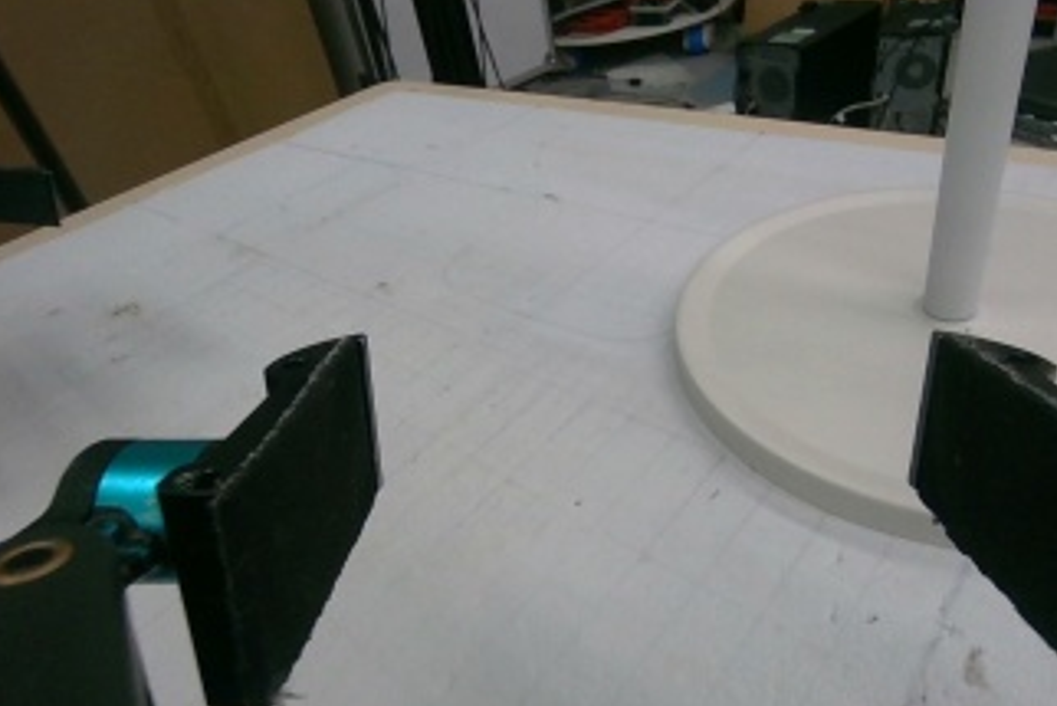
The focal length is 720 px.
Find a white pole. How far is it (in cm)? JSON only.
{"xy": [947, 297], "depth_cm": 26.2}
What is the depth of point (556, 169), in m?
0.472
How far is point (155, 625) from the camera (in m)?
0.227
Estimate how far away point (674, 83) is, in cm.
240.3
